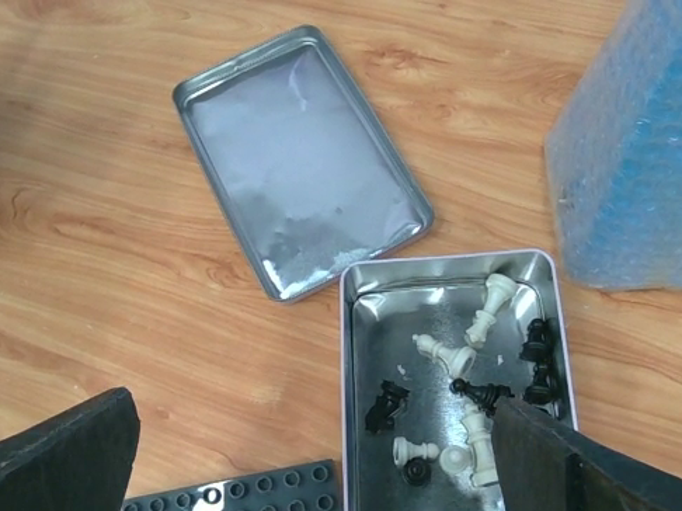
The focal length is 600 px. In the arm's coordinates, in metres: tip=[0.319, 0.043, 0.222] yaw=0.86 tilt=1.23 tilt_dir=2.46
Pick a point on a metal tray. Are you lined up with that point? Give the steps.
Metal tray: at (323, 202)
Where the gripper would land if it went straight down: (369, 488)
Offset right in the picture ≈ -0.025 m
Offset up in the picture ≈ 0.186 m
Picture right, in the arm's axes = (cos(yaw), sin(yaw)) = (cos(0.86), sin(0.86)) = (0.652, 0.758)
Picture up, in the arm's axes = (-sin(yaw), cos(yaw)) = (-0.758, 0.652)
Move = offset right × picture right + offset up × picture up = -0.025 × (0.652, 0.758) + 0.186 × (-0.758, 0.652) = (-0.157, 0.102) m
New position = tip + move = (0.319, 0.043) + (-0.157, 0.102) = (0.162, 0.145) m
Length of the move = √((-0.157)² + 0.102²) = 0.187 m
Lined up (within 0.02 m)? 0.187 ≥ 0.02, so no
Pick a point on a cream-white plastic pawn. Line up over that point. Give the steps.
Cream-white plastic pawn: at (501, 287)
Where the gripper would land if it went straight down: (369, 488)
Offset right in the picture ≈ 0.081 m
Offset up in the picture ≈ 0.111 m
Picture right, in the arm's axes = (cos(yaw), sin(yaw)) = (cos(0.86), sin(0.86)) = (0.652, 0.758)
Picture up, in the arm's axes = (-sin(yaw), cos(yaw)) = (-0.758, 0.652)
Move = offset right × picture right + offset up × picture up = 0.081 × (0.652, 0.758) + 0.111 × (-0.758, 0.652) = (-0.031, 0.134) m
New position = tip + move = (0.319, 0.043) + (-0.031, 0.134) = (0.288, 0.177) m
Length of the move = √((-0.031)² + 0.134²) = 0.138 m
Lined up before the move (within 0.02 m)? 0.138 ≥ 0.02, so no
